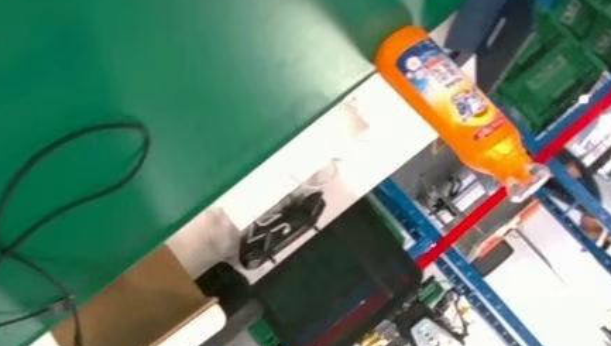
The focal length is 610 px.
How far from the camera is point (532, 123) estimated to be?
234.8 centimetres

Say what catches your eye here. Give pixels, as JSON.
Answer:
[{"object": "black cable", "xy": [54, 215]}]

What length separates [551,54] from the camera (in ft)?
7.910

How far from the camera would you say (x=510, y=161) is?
0.747m

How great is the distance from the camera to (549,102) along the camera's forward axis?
2.357 m
